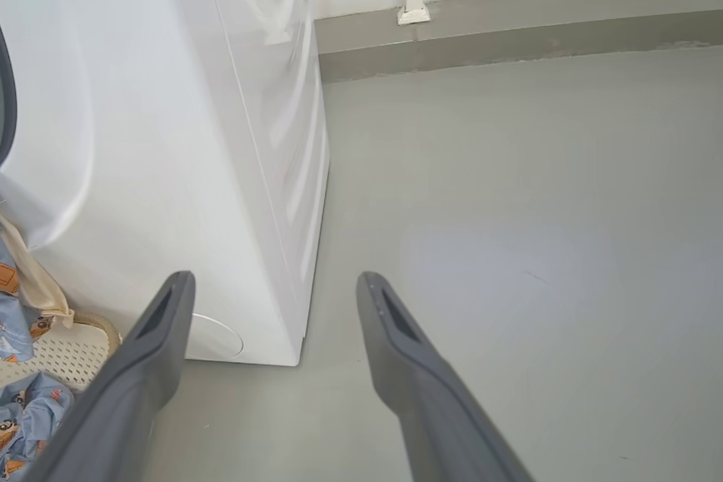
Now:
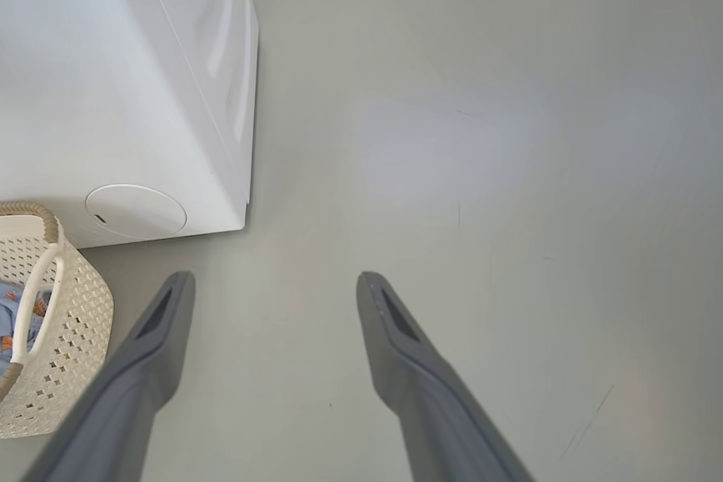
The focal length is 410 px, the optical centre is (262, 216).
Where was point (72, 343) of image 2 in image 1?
hidden
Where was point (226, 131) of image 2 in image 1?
[294, 271]
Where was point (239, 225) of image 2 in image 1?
[293, 361]
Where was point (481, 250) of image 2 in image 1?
[553, 441]
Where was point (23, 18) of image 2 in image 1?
[141, 175]
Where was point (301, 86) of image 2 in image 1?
[367, 221]
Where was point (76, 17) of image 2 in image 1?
[187, 181]
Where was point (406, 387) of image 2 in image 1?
on the gripper
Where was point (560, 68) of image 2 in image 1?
[639, 243]
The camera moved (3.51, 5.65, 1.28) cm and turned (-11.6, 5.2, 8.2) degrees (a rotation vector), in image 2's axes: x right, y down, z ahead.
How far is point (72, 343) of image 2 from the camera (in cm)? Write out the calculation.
In image 1: hidden, so can't triangulate
Estimated depth ≈ 39.4 cm
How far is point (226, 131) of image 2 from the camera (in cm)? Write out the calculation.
In image 1: (294, 271)
Lens distortion: small
Without the rotation = (294, 271) rotated by (11.6, -5.2, -8.2) degrees = (258, 185)
Disparity in y = 185 − 131 = 54 px
Pixels from centre = 185 − 216 = -31 px
Depth = (focal length × move down − pixels from centre × move ahead) / disparity = (410 × 5.65 − (-31) × 1.28) / 54 = (2316.5 − (-39.68)) / 54 = 2356.18 / 54 = 43.6 cm
